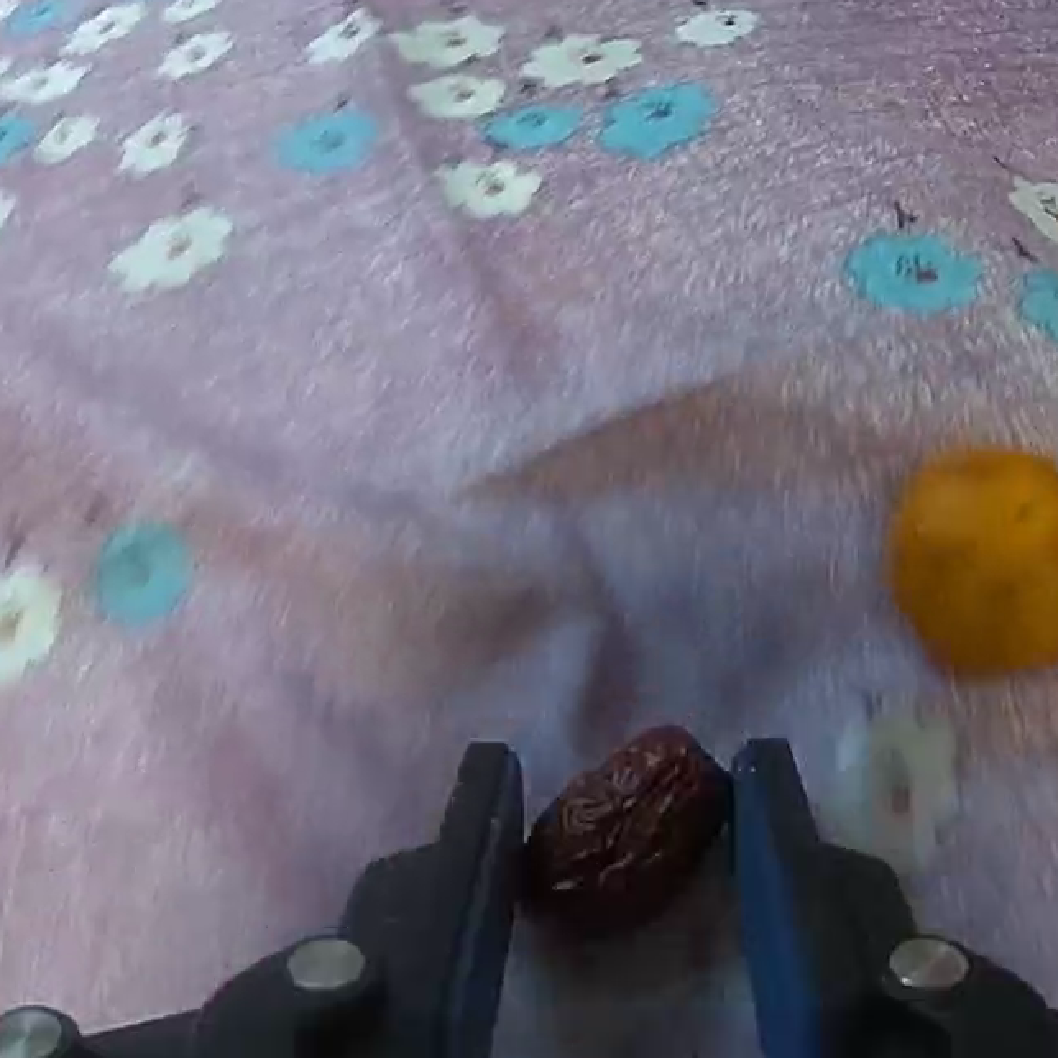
Prompt: In the image, which direction should the small orange fruit at (996, 538) be nudged to increase its distance from the wrinkled red date, right or left? Answer in JSON.
Response: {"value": "right"}

Prompt: If the wrinkled red date started tipping sideways toward the small orange fruit at (996, 538), which side of the wrinkled red date, left or right as the camera sees it, would need a brace? Answer in JSON.
Response: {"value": "right"}

Prompt: Treated as a south-up map, would the wrinkled red date lie to the north of the small orange fruit at (996, 538)? Answer in JSON.
Response: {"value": "yes"}

Prompt: With a dark bar growing down from the image's top, would the small orange fruit at (996, 538) stay uncovered longer than the wrinkled red date? Answer in JSON.
Response: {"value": "no"}

